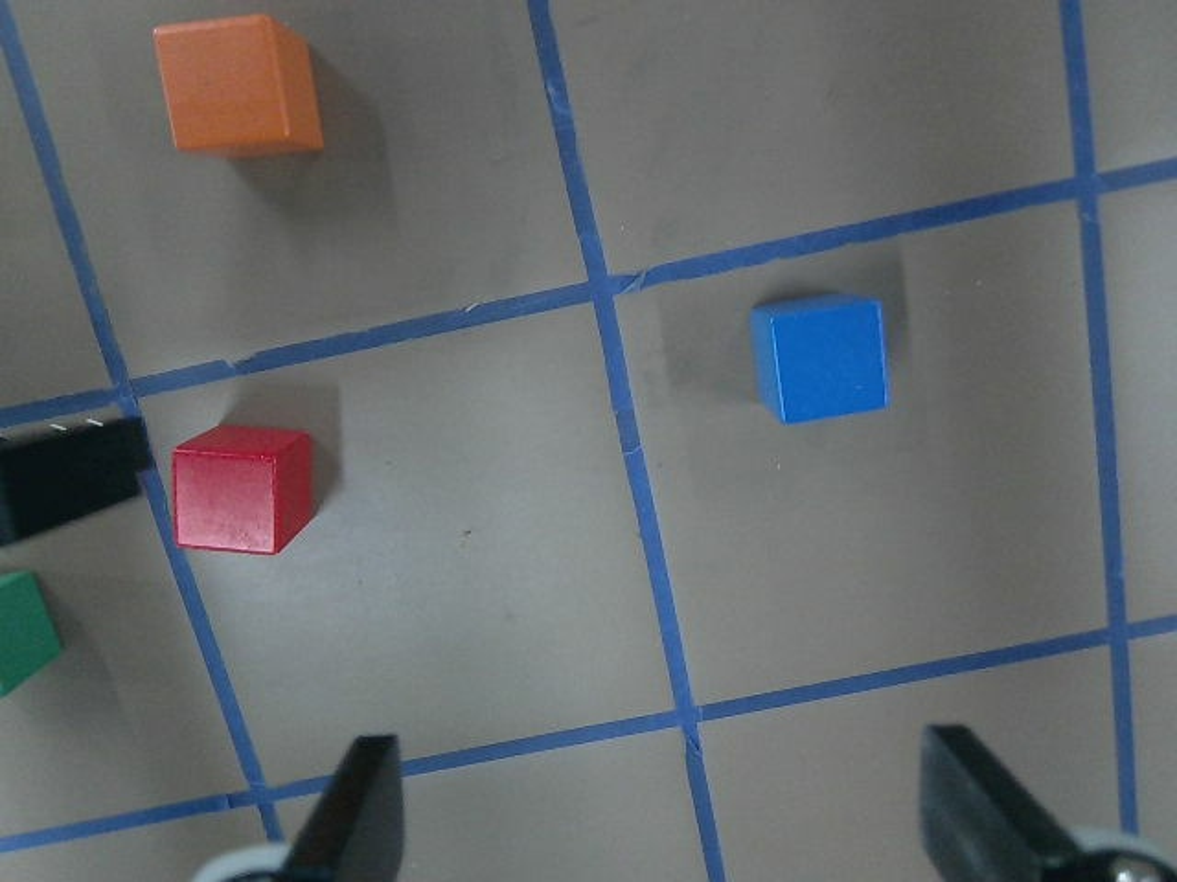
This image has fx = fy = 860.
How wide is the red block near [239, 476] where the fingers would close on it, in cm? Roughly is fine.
Approximately 6 cm.

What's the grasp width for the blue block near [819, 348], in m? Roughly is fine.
The blue block near [819, 348]: about 0.06 m.

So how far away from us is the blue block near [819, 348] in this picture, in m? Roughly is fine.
Depth: 0.37 m.

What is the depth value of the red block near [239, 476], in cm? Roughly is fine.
38 cm from the camera.

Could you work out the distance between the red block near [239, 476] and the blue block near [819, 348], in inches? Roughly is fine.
Looks like 10 in.

